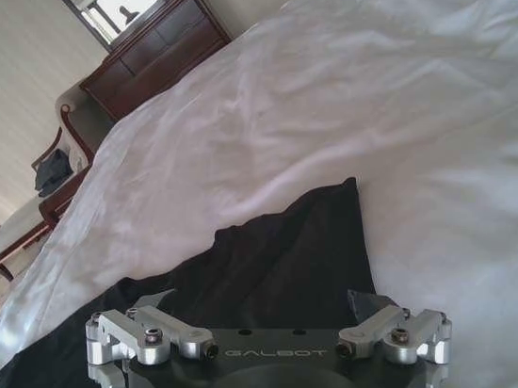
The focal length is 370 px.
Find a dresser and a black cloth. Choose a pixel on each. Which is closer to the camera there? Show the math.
Dresser: at (181, 35), depth: about 272.5 cm
Black cloth: at (54, 171), depth: about 314.9 cm
Compare the depths: 272.5 < 314.9
Answer: dresser
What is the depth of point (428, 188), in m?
0.28
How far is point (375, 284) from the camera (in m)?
0.25
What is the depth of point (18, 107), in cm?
338.3
